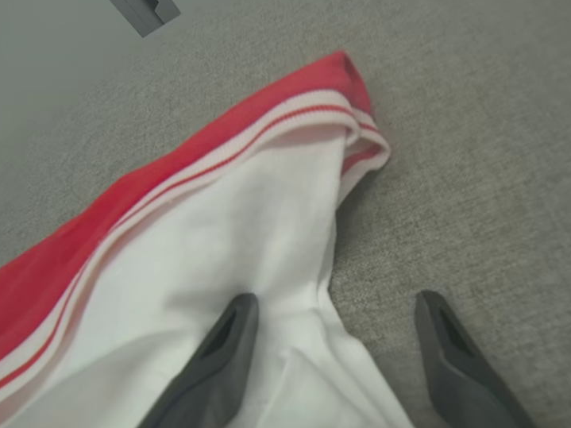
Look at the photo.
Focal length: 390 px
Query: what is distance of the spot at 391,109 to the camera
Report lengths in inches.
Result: About 5.2 inches.
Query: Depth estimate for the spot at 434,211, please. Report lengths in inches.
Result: About 4.1 inches.
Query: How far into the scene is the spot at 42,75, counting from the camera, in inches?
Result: About 26.9 inches.
